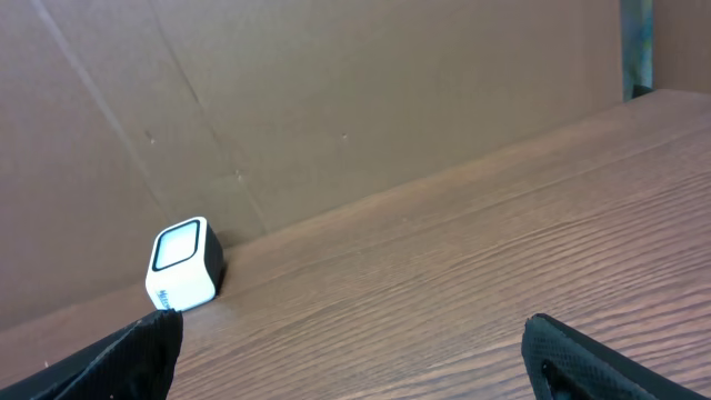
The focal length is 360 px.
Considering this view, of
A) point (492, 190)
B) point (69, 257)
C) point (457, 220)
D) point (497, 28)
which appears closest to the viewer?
point (457, 220)

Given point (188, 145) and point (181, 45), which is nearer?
point (181, 45)

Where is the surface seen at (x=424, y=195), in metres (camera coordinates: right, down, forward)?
(0.117, -0.006, 0.581)

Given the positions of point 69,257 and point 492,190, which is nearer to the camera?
point 492,190

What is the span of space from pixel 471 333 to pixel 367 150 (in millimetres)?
380

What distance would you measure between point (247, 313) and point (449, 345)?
10.42 inches

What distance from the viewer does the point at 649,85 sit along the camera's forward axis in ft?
2.051

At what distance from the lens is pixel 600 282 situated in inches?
12.40

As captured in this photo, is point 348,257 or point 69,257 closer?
point 348,257

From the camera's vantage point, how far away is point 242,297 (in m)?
0.500

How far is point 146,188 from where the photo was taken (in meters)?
0.619

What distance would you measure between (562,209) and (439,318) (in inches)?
8.29

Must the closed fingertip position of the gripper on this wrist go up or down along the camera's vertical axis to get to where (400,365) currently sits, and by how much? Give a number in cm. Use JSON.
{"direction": "down", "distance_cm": 11.0}

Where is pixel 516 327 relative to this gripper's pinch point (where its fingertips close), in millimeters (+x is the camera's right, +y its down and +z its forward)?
(140, 75, 210)

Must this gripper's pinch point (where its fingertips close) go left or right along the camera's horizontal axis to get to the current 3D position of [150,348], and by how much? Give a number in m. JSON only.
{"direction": "left", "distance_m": 0.046}

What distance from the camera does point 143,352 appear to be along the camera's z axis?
0.260ft

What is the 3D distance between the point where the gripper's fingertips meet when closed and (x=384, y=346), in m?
0.265

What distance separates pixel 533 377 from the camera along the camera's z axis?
8.9cm

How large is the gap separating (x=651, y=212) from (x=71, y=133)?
0.797 m

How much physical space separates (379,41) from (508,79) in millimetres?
227

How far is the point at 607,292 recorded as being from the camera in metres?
0.304

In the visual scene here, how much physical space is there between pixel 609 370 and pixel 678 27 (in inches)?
29.19

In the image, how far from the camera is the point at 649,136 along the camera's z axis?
50.3cm

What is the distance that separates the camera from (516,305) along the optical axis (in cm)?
32.6

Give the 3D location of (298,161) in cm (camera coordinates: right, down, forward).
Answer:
(-9.3, -6.4, 62.4)

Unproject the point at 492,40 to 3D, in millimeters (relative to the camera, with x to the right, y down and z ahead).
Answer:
(226, -254, 576)

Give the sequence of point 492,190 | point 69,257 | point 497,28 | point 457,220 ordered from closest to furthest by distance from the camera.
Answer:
point 457,220, point 492,190, point 497,28, point 69,257
